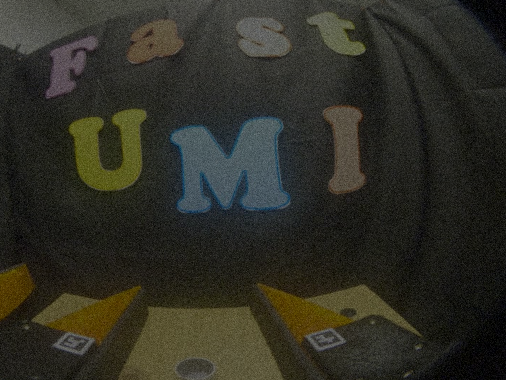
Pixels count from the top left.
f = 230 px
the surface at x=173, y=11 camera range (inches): 26.8
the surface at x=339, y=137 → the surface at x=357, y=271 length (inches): 21.1
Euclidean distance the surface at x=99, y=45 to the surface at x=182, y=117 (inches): 24.5
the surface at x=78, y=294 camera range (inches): 24.9
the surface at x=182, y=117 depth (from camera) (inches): 26.2
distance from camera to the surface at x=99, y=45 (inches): 25.1
